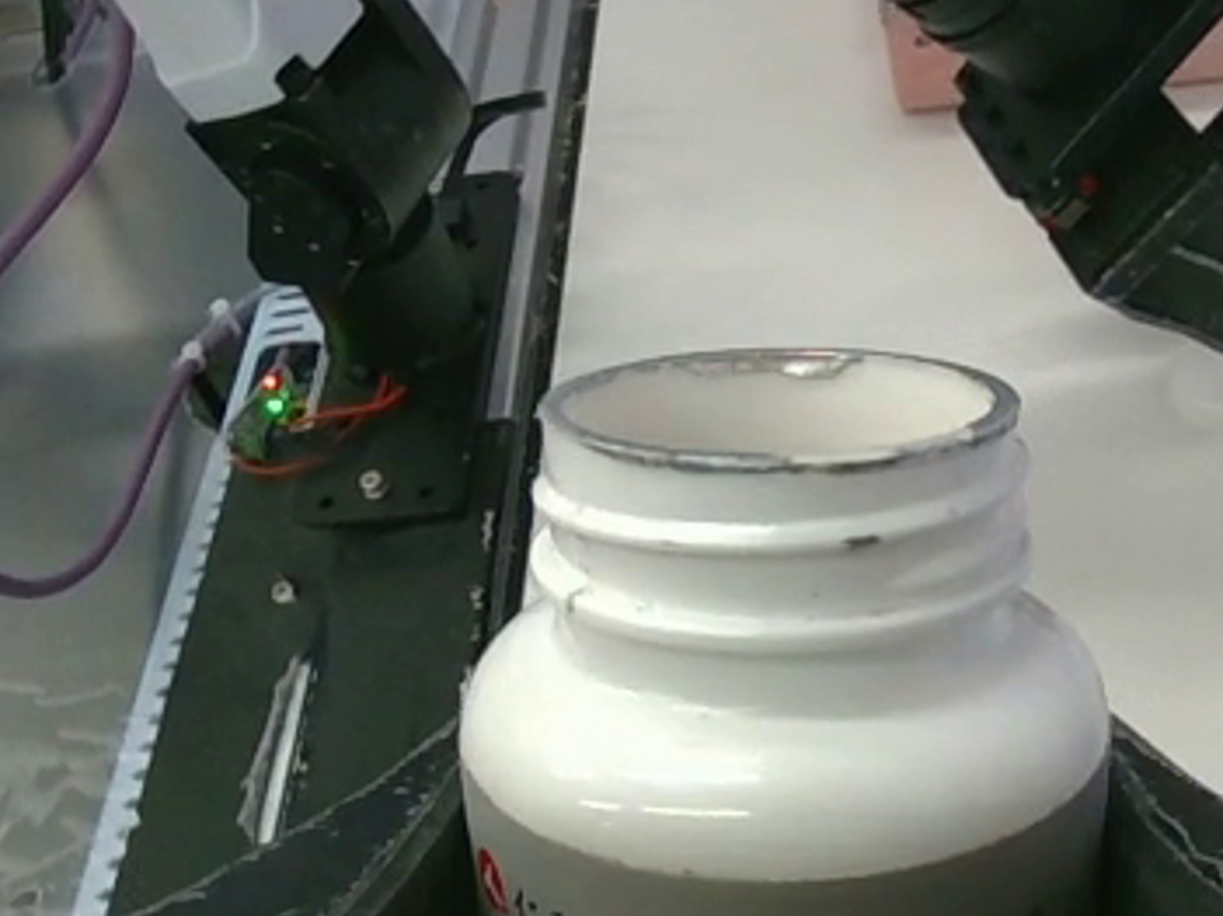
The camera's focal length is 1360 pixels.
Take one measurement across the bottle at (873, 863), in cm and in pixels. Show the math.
Actual span ≈ 4.6 cm
Opposite edges: (475, 863), (1099, 863)
Span in pixels = 1099 - 475 = 624 px
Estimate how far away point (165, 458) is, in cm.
56.2
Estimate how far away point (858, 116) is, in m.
0.631
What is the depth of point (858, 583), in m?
0.087
